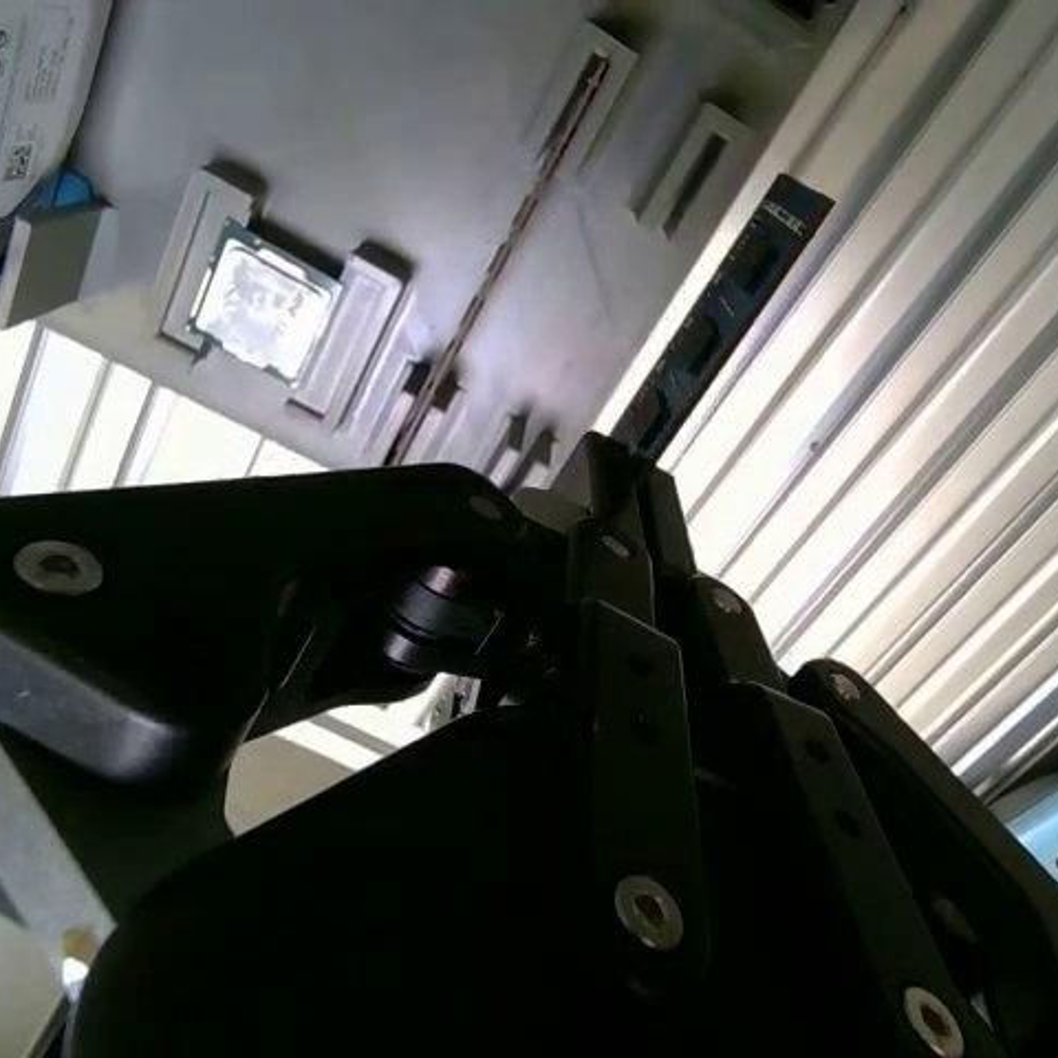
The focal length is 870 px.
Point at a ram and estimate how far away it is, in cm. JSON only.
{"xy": [730, 329], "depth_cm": 14.6}
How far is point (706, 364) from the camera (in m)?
0.149
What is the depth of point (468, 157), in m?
0.246
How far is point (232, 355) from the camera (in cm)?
27.2
